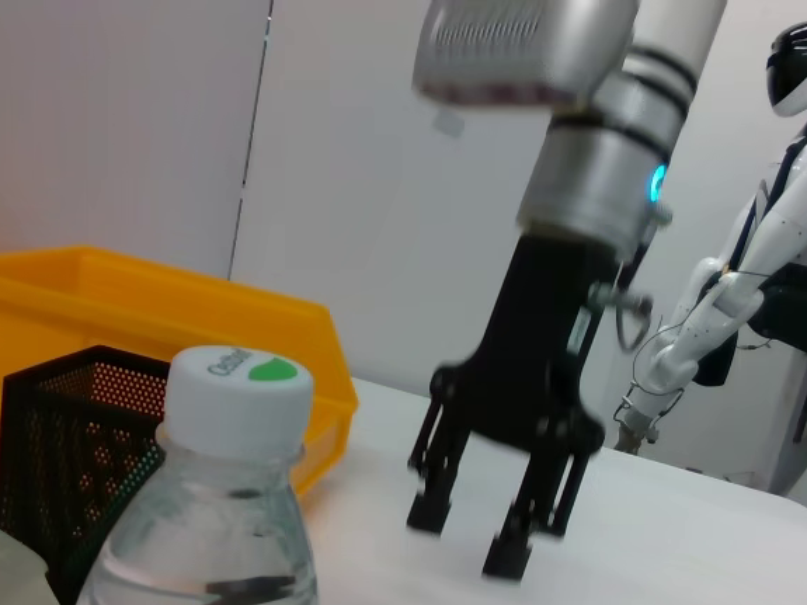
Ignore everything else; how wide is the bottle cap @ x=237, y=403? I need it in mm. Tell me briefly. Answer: The breadth of the bottle cap @ x=237, y=403 is about 31 mm.
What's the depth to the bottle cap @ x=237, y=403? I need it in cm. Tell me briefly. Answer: The bottle cap @ x=237, y=403 appears at a camera distance of 17.5 cm.
